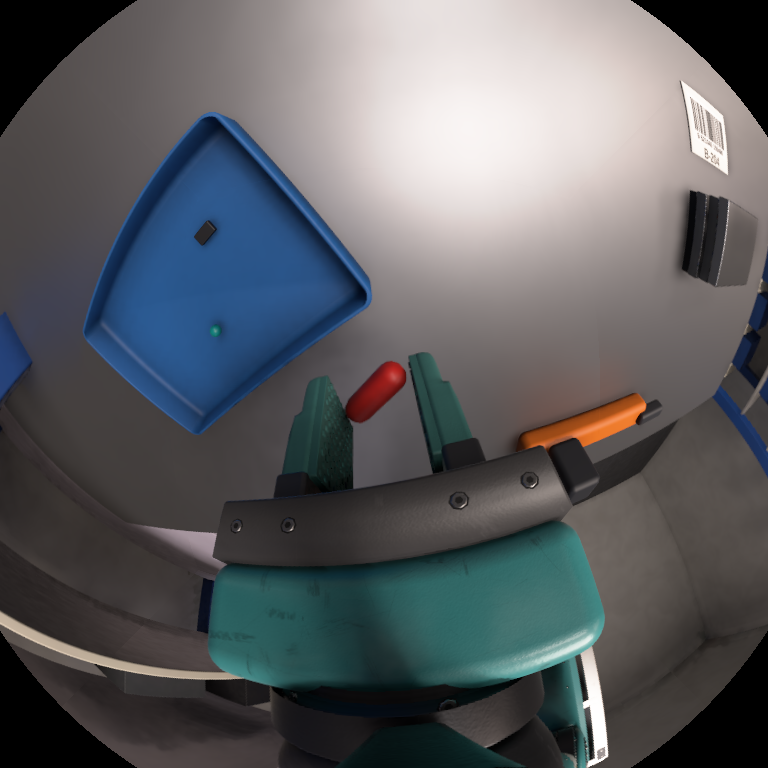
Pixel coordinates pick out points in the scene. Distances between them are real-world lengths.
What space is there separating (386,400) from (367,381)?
1.1cm

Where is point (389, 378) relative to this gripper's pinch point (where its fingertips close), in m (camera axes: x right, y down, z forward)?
(0.005, -0.008, -0.021)

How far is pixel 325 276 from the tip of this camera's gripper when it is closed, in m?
0.10

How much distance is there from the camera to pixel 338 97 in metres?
0.10

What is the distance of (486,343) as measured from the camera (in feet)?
0.72

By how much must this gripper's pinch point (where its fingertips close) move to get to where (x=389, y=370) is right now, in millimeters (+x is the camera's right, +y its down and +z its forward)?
(5, -11, -21)

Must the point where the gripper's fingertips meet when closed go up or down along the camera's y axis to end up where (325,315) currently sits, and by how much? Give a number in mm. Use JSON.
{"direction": "up", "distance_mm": 54}

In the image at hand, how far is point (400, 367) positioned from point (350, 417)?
0.107 feet

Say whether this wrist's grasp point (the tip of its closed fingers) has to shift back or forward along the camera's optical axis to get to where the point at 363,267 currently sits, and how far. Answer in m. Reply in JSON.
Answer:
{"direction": "forward", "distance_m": 0.042}

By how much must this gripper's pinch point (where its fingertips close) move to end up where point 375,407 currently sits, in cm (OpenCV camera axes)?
(-0.1, 0.5, -1.3)

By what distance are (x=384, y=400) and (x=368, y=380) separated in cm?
1.1

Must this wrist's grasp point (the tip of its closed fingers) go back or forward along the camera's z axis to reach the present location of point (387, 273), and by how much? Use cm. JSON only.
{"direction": "forward", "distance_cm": 4.6}

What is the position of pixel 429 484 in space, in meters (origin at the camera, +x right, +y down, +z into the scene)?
(0.011, 0.024, 0.063)

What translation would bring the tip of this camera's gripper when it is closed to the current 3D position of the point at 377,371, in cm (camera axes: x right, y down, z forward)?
(0.0, -1.1, -1.8)

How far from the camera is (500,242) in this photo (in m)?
0.17

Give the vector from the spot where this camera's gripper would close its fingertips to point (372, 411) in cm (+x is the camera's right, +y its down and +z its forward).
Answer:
(-0.2, 0.7, -1.1)

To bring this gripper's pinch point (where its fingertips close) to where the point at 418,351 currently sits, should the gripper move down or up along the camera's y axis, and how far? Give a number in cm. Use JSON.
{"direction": "up", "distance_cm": 3.2}

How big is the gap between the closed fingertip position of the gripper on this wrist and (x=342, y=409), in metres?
0.02

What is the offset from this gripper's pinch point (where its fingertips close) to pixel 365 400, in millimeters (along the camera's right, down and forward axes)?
(-5, 1, -15)

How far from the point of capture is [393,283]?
18.3cm
